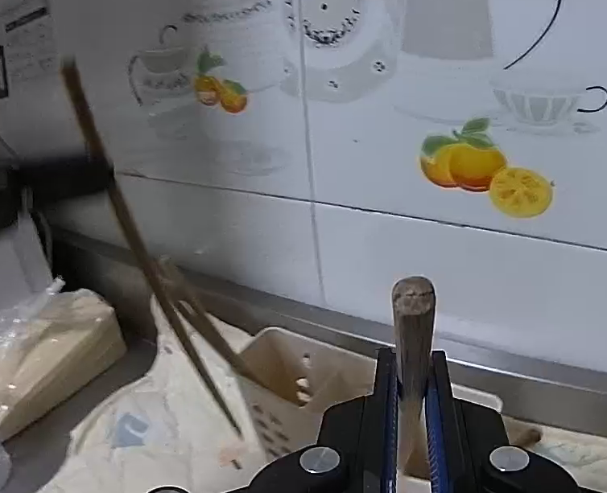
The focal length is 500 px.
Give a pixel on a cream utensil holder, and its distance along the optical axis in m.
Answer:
(286, 378), 0.412 m

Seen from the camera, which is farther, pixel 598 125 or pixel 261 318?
pixel 261 318

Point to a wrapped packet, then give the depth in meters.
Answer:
[44,362], 0.541 meters

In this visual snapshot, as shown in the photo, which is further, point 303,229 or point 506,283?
point 303,229

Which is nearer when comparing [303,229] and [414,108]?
[414,108]

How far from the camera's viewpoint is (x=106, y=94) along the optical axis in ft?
1.750

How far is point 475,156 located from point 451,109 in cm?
3.7

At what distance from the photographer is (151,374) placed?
559 mm

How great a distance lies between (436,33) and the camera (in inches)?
11.99

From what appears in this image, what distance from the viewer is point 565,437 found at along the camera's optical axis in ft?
1.129

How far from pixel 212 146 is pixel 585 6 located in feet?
1.136

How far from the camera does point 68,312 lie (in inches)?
23.72

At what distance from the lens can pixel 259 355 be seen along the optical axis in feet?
1.278

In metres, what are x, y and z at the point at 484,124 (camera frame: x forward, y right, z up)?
(0.314, 0.121, 0.084)

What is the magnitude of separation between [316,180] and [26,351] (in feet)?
1.402

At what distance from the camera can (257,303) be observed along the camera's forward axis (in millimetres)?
493

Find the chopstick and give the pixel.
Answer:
(141, 249)

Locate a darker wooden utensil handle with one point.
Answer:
(412,330)

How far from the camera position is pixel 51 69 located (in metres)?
0.588

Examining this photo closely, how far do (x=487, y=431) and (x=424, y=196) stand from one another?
29.4 centimetres

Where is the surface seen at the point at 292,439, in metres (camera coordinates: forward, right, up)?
(0.350, -0.012, -0.143)
